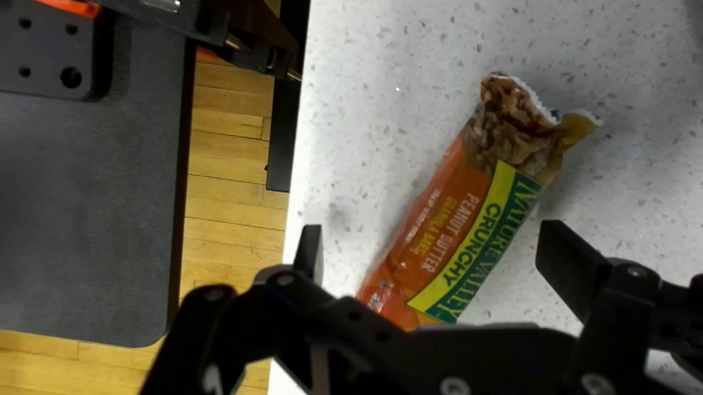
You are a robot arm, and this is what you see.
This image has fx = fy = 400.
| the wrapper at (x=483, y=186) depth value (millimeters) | 149 |
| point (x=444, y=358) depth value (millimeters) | 76 |
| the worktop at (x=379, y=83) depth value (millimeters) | 172 |
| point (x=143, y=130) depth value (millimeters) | 233 |
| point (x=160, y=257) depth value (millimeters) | 243 |
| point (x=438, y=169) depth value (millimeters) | 162 |
